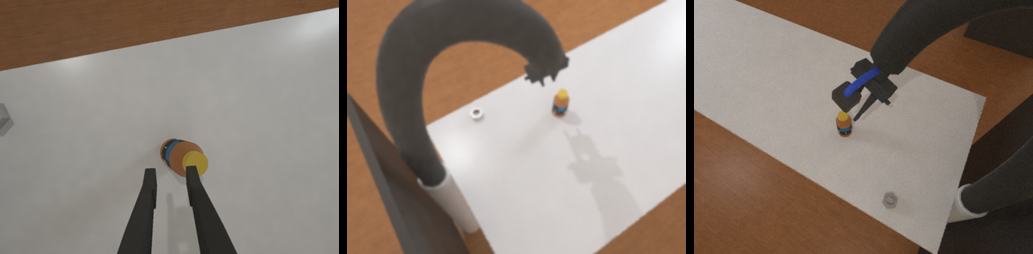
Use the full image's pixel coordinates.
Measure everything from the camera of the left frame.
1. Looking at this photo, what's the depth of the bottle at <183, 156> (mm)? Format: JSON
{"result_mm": 234}
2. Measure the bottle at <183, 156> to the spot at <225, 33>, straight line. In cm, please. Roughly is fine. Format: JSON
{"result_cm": 26}
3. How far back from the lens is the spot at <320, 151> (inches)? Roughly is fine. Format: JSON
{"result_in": 16}
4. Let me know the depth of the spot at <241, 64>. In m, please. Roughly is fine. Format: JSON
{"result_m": 0.36}
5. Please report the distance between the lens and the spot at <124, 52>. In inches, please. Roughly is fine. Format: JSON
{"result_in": 12}
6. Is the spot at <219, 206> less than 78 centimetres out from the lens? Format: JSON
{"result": true}
